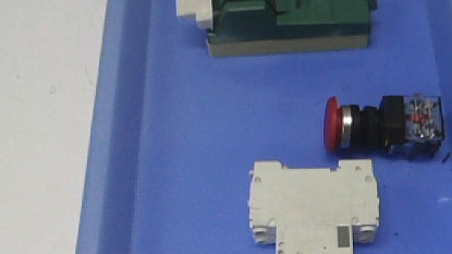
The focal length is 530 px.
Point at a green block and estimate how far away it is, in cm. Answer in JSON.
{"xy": [288, 14], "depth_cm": 37.8}
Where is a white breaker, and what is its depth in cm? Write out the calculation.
Pixel: (315, 214)
Opposite edges: (250, 220), (378, 217)
Size in the image = sqrt((378 - 250)^2 + (220 - 217)^2) = 128 px
Actual size ≈ 7.5 cm
Distance from the camera = focal length * actual size / size in the image = 530 * 7.5 / 128 = 31.1 cm
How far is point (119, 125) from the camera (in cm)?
35.5
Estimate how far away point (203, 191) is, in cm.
35.8
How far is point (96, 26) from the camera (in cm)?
41.9
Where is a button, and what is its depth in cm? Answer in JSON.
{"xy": [383, 124], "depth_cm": 34.2}
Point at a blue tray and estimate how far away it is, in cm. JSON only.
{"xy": [168, 149], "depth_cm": 37.1}
